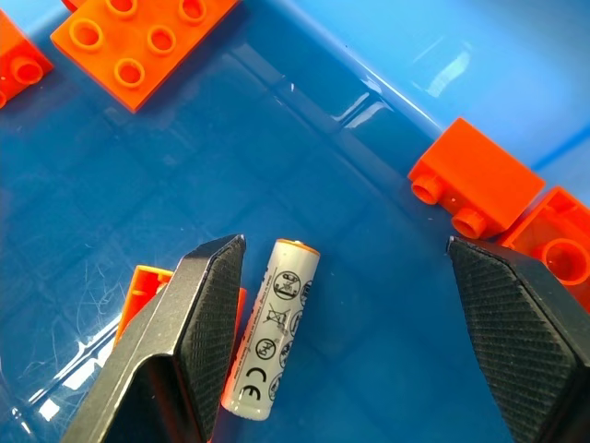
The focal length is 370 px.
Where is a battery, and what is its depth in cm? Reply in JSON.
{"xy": [272, 326], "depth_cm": 10.1}
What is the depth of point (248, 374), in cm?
9.9
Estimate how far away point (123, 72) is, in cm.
11.8
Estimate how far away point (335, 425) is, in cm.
10.4
